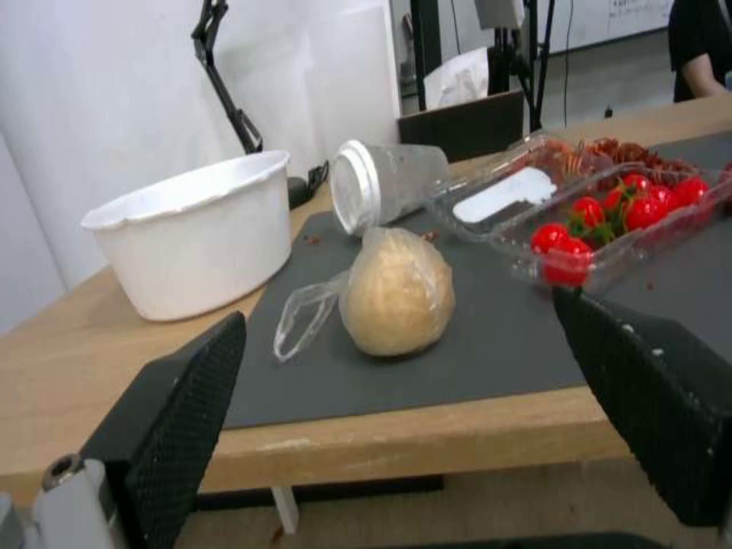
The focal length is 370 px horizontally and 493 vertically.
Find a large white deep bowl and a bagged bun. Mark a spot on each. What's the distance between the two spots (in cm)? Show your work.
Large white deep bowl: at (191, 241), depth ~ 35.1 cm
Bagged bun: at (397, 298), depth ~ 24.2 cm
Gap in the image plane ~ 19.0 cm
Depth gap = 35.1 - 24.2 = 10.9 cm
Distance = sqrt(gap in the image plane**2 + depth gap**2) = sqrt(19.0**2 + 10.9**2) = 21.9 cm
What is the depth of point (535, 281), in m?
0.296
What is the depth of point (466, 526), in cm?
100.9
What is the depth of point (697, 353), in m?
0.078
